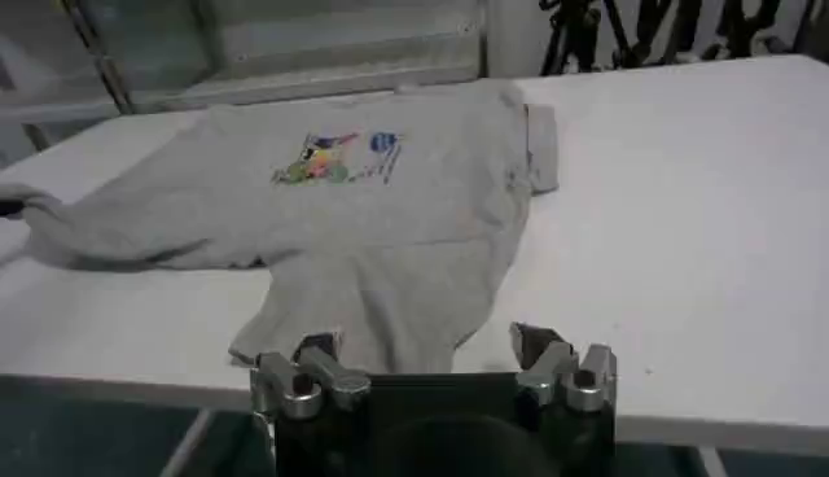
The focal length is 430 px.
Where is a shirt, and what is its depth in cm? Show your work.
Pixel: (390, 195)
Edges: (68, 267), (525, 221)
Span in the image = sqrt((525 - 68)**2 + (267 - 221)**2) = 459 px
True span ~ 42.8 cm
Distance = focal length * true span / span in the image = 430 * 42.8 / 459 = 40.1 cm
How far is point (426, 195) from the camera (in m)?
0.421
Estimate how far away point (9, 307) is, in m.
0.365
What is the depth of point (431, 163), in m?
0.472
